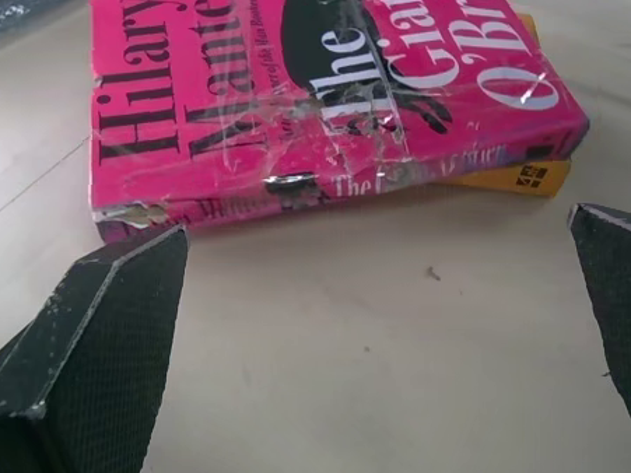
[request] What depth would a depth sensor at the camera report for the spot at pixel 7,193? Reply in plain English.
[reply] I'd say 0.241 m.
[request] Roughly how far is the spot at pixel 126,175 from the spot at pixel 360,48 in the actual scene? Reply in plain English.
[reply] My estimate is 0.111 m.
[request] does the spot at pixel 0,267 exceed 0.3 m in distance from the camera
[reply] no
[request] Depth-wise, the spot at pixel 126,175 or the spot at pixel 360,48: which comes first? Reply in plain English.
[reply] The spot at pixel 126,175 is nearer.
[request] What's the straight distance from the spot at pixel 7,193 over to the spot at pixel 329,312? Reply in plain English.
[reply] About 0.151 m, straight-line.
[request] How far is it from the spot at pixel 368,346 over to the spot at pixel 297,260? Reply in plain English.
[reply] Best guess: 0.043 m.
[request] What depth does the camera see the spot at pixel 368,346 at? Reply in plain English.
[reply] Somewhere near 0.198 m.
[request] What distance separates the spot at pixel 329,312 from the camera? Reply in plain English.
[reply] Close to 0.204 m.
